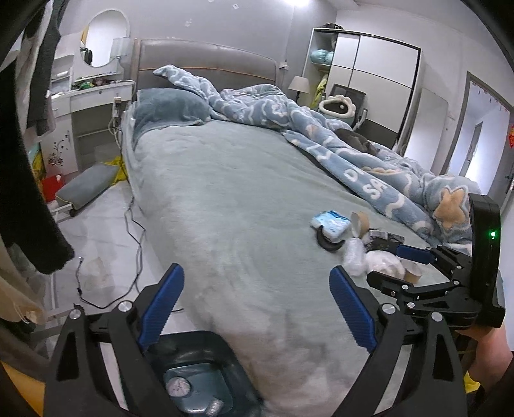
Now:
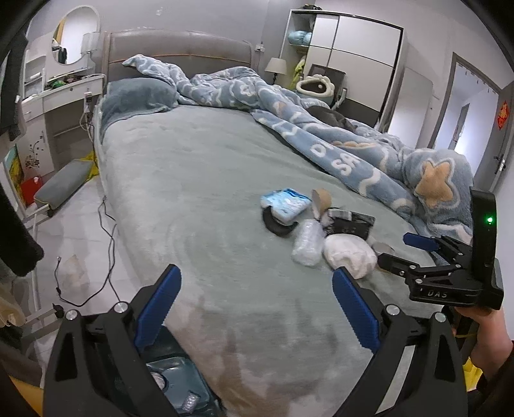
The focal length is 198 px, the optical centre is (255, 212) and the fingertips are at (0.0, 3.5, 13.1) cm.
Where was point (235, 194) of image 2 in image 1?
[286, 213]
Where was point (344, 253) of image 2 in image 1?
[382, 266]
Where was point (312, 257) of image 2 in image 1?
[358, 269]
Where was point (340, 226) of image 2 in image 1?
[377, 244]
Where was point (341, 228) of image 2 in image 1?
[377, 245]
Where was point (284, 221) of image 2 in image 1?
[332, 239]
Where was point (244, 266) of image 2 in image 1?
[305, 275]
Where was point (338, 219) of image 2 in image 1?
[377, 238]
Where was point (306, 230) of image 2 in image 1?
[353, 247]
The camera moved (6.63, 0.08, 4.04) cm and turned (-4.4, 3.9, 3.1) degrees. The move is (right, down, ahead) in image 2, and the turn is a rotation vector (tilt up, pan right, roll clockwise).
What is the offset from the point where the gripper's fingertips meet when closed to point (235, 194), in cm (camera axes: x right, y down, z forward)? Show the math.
Same point in image 1: (286, 213)
Lens distortion: small
With the camera's turn undone = (286, 213) rotated by (4.4, -3.9, -3.1) degrees = (272, 197)
Disparity in x = 272 - 235 = 37 px
Pixels from centre = 272 - 255 = 17 px
Depth = (focal length × move right - pixels from centre × move ahead) / disparity = (198 × 6.63 - 17 × 4.04) / 37 = (1312.74 - 68.68) / 37 = 1244.06 / 37 = 33.6 cm
Right of the camera = (x - centre x) × depth / focal length = (235 - 255) × 33.6 / 198 = -3.4 cm
Down from the camera = (y - centre y) × depth / focal length = (194 - 212) × 33.6 / 198 = -3.1 cm
Offset = (right, down, depth) - fingertips = (-3.4, -3.1, 33.6) - (0.0, 3.5, 13.1) = (-3.4, -6.6, 20.5) cm
Would the fingertips close on that exact spot? no
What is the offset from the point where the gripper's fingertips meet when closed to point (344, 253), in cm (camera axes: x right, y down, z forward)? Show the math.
Same point in image 1: (382, 266)
Lens distortion: too large to triangulate
Depth by eye ≈ 21.7 cm
Right of the camera ≈ 10.7 cm
Down from the camera ≈ 5.0 cm
Offset = (right, down, depth) - fingertips = (10.7, 5.0, 21.7) - (0.0, 3.5, 13.1) = (10.7, 1.5, 8.6) cm
Would the fingertips close on that exact spot? no
